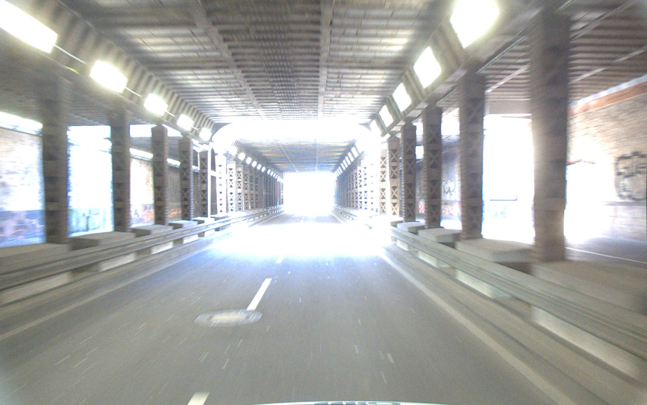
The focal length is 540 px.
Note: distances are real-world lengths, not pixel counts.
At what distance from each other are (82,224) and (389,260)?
55.3ft

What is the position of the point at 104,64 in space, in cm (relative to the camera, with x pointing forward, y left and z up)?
(1132, 467, 266)

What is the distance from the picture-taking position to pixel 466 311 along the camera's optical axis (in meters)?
7.57

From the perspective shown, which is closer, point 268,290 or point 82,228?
point 268,290

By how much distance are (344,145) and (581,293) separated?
2979 cm

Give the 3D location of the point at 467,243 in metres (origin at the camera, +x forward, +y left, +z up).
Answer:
(9.13, -2.32, -0.71)

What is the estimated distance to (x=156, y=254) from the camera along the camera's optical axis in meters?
14.4

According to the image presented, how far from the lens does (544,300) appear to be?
5.85 m

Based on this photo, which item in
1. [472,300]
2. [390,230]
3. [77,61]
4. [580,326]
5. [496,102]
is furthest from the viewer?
[390,230]

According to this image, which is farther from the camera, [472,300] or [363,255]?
[363,255]

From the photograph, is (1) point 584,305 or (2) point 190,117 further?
(2) point 190,117

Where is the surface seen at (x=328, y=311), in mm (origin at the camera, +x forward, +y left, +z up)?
(7671, 8, -1502)

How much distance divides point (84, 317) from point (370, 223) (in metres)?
17.0

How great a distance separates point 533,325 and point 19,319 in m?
6.32

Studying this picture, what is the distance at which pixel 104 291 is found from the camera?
9.72 metres

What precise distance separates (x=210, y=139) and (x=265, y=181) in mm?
27091

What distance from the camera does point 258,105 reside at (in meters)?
19.2

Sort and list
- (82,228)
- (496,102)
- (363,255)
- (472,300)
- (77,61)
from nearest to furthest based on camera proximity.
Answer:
(472,300) < (77,61) < (363,255) < (496,102) < (82,228)

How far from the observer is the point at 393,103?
58.4 feet

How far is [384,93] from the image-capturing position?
17.5m

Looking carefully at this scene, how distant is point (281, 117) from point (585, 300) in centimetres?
1876

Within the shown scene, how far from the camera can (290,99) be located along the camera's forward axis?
18419 mm

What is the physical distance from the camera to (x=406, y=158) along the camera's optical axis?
56.0 feet
